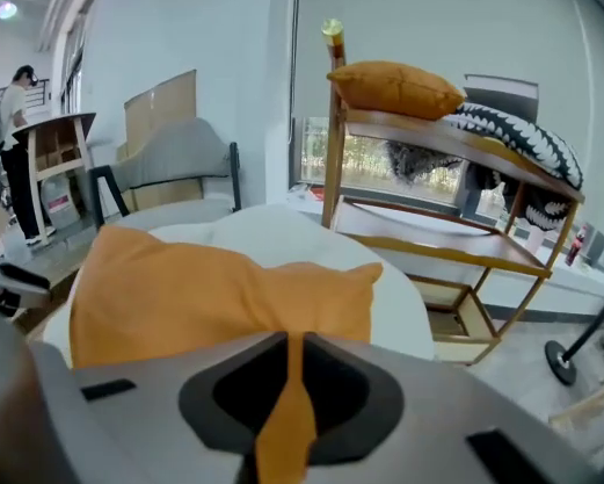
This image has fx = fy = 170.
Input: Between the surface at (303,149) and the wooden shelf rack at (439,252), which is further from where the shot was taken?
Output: The surface at (303,149).
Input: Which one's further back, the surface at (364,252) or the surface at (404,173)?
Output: The surface at (404,173).
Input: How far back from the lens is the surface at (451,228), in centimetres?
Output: About 49.8 centimeters.
